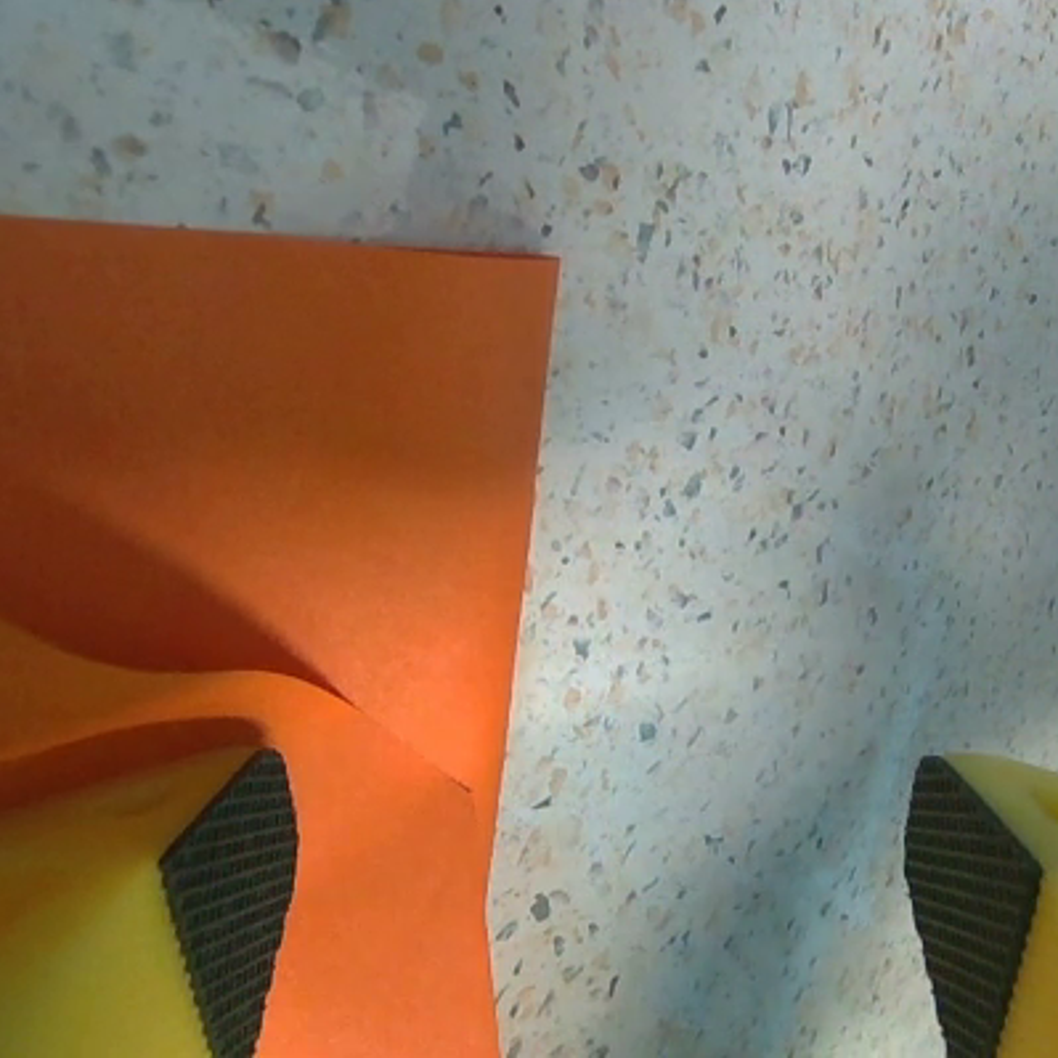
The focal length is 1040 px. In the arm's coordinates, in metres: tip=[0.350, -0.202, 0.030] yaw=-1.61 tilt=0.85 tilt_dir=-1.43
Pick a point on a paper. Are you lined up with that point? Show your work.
Paper: pixel (133, 475)
Where the gripper would land if it went straight down: (437, 701)
Gap right in the picture ~ -0.027 m
Gap up in the picture ~ 0.034 m
Picture right, in the arm's axes = (cos(yaw), sin(yaw)) = (cos(-1.61), sin(-1.61)) = (-0.039, -0.999)
Picture up, in the arm's axes = (-sin(yaw), cos(yaw)) = (0.999, -0.039)
Move = gap right * picture right + gap up * picture up = -0.027 * (-0.039, -0.999) + 0.034 * (0.999, -0.039) = (0.035, 0.026) m
Target = tip + move = (0.350, -0.202) + (0.035, 0.026) = (0.385, -0.176) m
Length of the move = sqrt(0.035**2 + 0.026**2) = 0.044 m
Lined up (within 0.02 m)? 0.044 >= 0.02, so no
